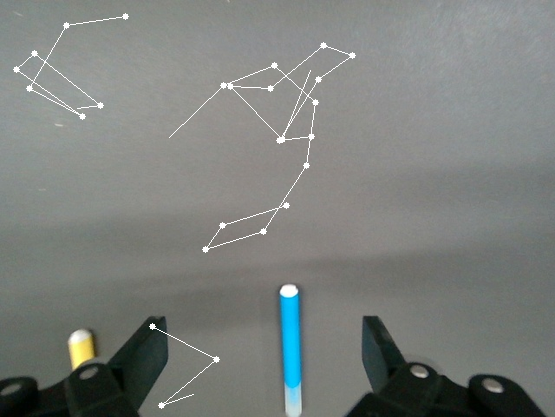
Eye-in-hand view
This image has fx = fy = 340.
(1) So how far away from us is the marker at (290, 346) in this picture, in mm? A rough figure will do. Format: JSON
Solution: {"result_mm": 295}
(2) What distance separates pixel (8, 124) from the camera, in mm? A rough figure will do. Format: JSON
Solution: {"result_mm": 267}
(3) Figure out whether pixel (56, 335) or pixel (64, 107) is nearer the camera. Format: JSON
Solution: {"result": "pixel (64, 107)"}
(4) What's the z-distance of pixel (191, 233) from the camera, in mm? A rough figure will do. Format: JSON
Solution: {"result_mm": 285}
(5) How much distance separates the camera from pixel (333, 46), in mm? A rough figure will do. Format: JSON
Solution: {"result_mm": 248}
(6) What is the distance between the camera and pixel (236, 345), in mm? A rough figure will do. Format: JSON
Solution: {"result_mm": 308}
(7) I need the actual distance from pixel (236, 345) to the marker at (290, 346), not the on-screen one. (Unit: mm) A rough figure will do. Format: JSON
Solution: {"result_mm": 52}
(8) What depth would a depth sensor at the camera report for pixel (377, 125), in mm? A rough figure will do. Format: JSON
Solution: {"result_mm": 260}
